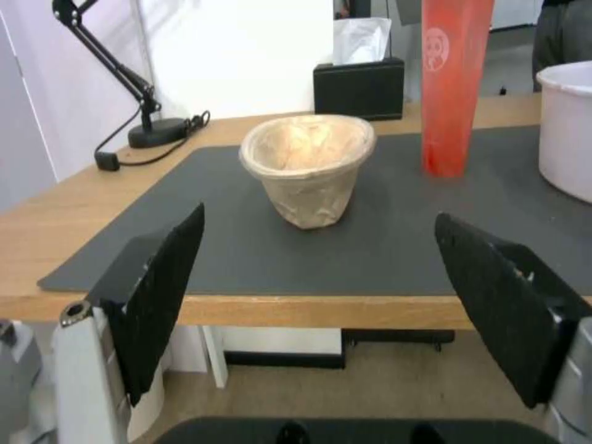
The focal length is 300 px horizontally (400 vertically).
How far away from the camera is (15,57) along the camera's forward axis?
33.89 inches

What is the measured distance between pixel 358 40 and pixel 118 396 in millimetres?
717

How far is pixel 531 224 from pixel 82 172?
0.714 meters

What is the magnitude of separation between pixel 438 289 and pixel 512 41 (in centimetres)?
295.2

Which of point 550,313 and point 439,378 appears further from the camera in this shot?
point 439,378

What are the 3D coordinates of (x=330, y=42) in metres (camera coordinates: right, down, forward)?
(0.089, -0.354, 0.779)

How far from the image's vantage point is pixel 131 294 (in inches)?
3.11

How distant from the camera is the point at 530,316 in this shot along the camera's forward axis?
7.9cm

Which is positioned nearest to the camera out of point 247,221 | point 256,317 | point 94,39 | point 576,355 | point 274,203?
point 576,355

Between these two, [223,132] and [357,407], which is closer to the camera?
[223,132]

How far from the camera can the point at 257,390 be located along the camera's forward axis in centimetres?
110.1

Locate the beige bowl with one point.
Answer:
(307, 166)

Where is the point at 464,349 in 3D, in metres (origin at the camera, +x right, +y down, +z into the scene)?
(0.653, 0.366, 1.150)

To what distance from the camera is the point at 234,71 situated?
83.7 cm

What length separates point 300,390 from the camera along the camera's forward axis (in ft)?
3.557

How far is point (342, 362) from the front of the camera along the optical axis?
113.4 cm

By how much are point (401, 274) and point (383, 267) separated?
0.053 feet

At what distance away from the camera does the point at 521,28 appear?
236.1cm
